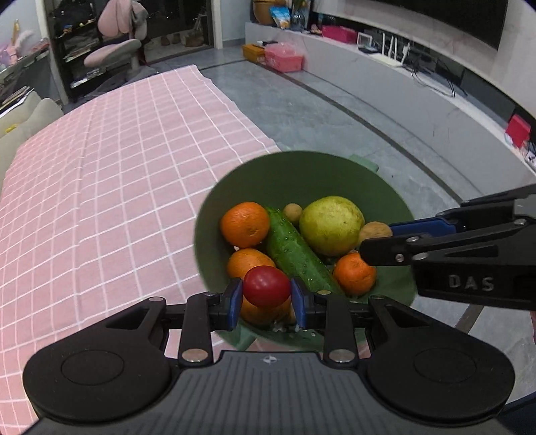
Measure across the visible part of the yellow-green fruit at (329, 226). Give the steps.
Real size ≈ 6.0 cm
Edge pixels: (321, 253), (340, 196)
Size in pixels = √((340 - 321)² + (253 - 196)²) = 60 px
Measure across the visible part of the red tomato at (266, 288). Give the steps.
Real size ≈ 2.5 cm
Edge pixels: (266, 265), (266, 307)
Size in pixels = 307 - 265 = 42 px
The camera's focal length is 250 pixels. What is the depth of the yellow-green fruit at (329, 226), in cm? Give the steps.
Depth = focal length · real size / size in pixels = 250 · 6.0 / 60 = 25.0 cm
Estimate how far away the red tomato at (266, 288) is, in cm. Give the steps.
Depth = focal length · real size / size in pixels = 250 · 2.5 / 42 = 14.9 cm
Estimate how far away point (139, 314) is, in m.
0.083
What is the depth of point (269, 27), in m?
1.753
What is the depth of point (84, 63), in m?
1.244
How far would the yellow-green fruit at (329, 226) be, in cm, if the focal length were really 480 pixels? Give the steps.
Depth = focal length · real size / size in pixels = 480 · 6.0 / 60 = 48.0 cm
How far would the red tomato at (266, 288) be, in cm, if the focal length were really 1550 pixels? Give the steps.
Depth = focal length · real size / size in pixels = 1550 · 2.5 / 42 = 92.3 cm
